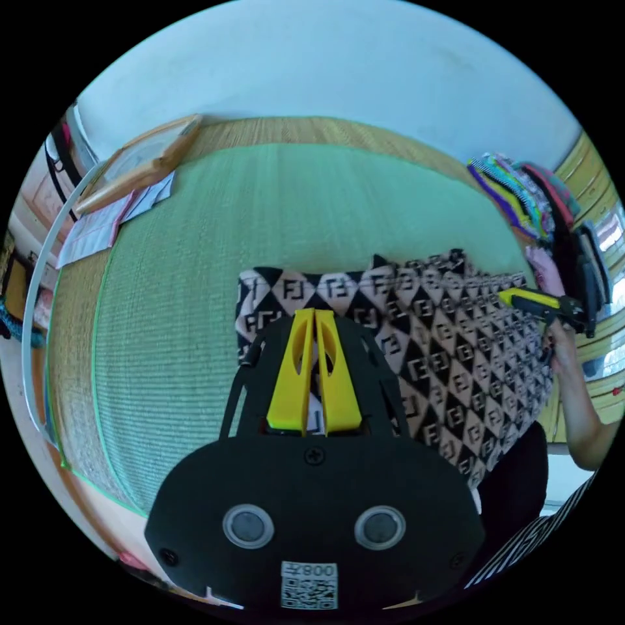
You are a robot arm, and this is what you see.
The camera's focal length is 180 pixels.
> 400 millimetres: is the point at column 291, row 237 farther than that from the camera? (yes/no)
No
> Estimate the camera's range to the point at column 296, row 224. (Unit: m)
That's 0.294 metres.
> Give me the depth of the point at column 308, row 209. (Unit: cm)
Close to 30.7 centimetres.
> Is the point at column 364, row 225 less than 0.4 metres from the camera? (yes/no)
Yes
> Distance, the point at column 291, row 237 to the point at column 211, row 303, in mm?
It's about 165 millimetres.
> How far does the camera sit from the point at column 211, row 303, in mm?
Estimated at 237 millimetres.
